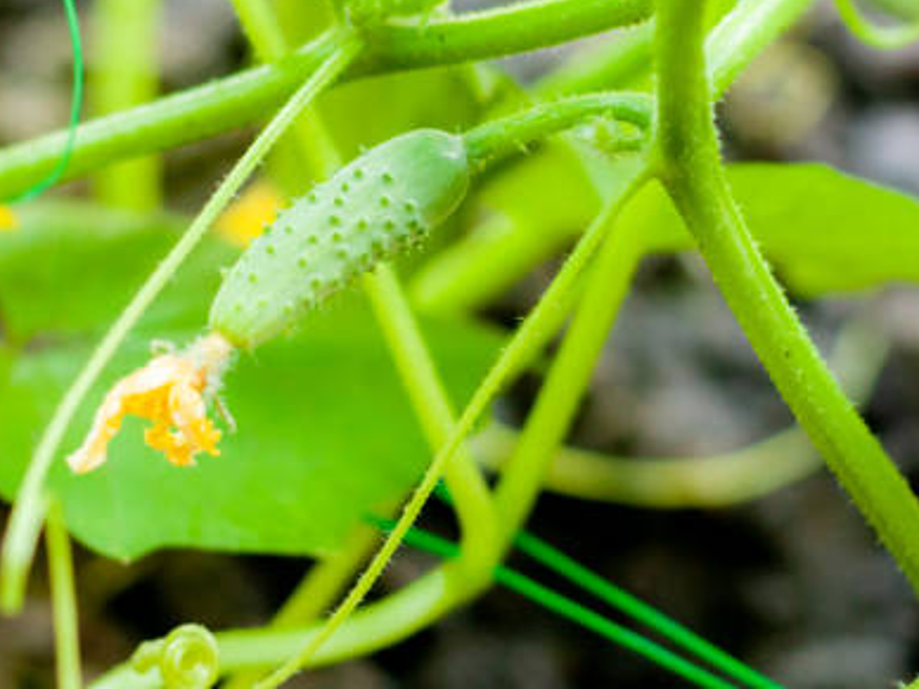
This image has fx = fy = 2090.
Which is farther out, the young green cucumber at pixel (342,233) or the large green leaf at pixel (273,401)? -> The large green leaf
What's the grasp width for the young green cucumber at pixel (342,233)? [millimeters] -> About 12 mm
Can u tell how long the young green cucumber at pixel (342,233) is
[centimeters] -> About 3.9 cm
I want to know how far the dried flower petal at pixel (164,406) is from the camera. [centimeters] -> About 26.3 cm
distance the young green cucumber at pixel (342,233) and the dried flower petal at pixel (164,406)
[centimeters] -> About 3.1 cm
